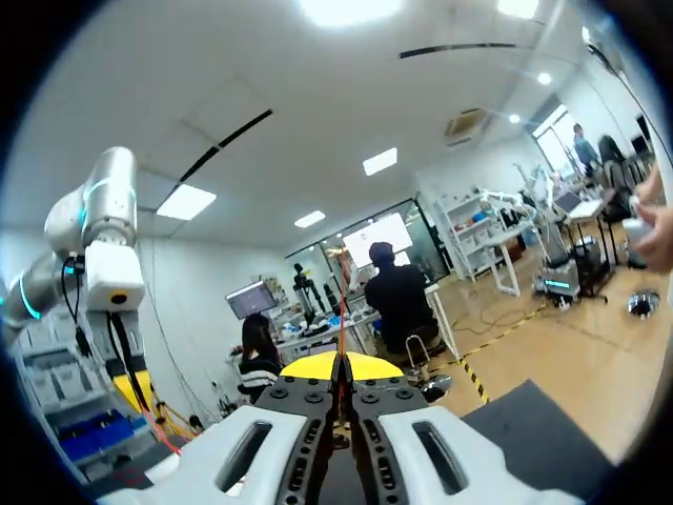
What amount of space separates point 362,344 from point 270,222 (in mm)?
3069

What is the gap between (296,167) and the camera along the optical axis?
2.677m

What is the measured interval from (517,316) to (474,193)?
121.16 inches

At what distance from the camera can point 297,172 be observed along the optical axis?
2.792m

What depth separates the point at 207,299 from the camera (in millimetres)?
2955

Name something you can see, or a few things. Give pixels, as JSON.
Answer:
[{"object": "thin tape", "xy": [342, 305]}]

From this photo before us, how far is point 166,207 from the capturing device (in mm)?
1844

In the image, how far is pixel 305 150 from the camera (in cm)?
241.3

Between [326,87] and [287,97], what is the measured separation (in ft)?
1.160

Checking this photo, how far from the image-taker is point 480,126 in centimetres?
299.2

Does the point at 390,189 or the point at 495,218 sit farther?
the point at 390,189

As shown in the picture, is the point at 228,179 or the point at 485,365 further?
the point at 228,179

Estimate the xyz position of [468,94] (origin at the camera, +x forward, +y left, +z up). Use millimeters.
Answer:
(2018, -1709, 2210)

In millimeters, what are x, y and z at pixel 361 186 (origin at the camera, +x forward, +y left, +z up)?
(4105, -366, 1360)

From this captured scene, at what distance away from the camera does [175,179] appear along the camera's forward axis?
1644mm

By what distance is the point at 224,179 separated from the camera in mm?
2205

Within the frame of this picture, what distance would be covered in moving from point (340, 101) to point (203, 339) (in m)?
3.365

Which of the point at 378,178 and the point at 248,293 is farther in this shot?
the point at 378,178
